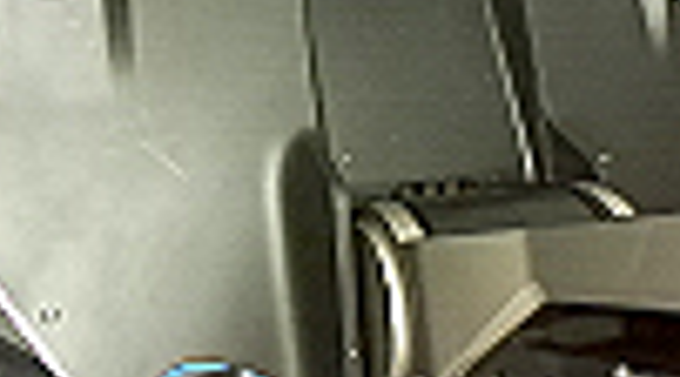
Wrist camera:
<question>What's the camera depth reading for the spot at pixel (16, 138), in metres?</question>
<answer>0.372 meters.</answer>
<question>What's the camera depth reading for the spot at pixel (629, 151), in metres?</question>
<answer>0.513 meters.</answer>
<question>What's the camera depth reading for the spot at pixel (30, 333), in metres?</question>
<answer>0.356 meters.</answer>
<question>What's the camera depth reading for the spot at pixel (326, 104), in metres?</question>
<answer>0.469 meters.</answer>
<question>What's the camera depth reading for the spot at pixel (70, 70), in metres?</question>
<answer>0.386 meters.</answer>
<question>What's the camera depth reading for the spot at pixel (191, 37), in metres?</question>
<answer>0.413 meters.</answer>
<question>How long would a straight line from the spot at pixel (70, 70) to the spot at pixel (30, 333) be, in metres?</question>
<answer>0.166 meters.</answer>
